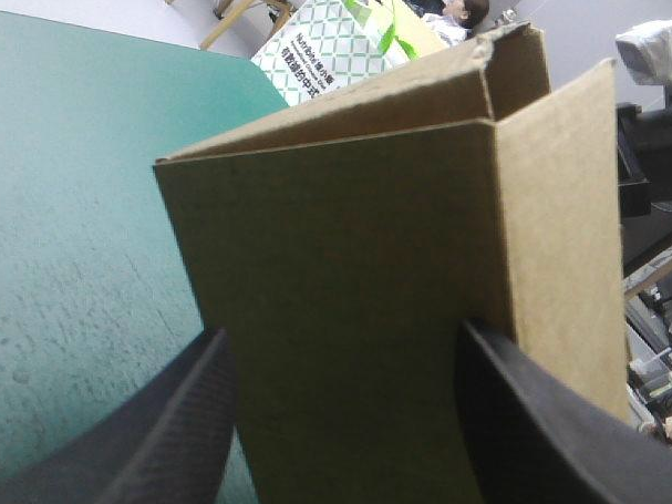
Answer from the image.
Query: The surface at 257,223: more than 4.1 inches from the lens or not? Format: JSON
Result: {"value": true}
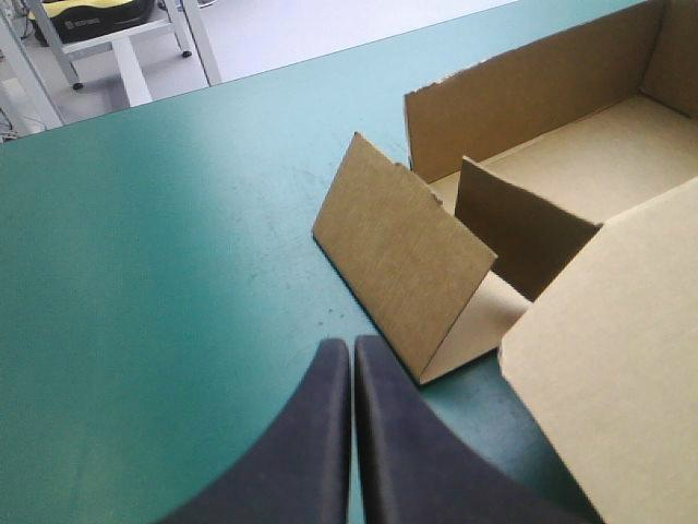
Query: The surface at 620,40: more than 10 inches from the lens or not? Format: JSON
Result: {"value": true}
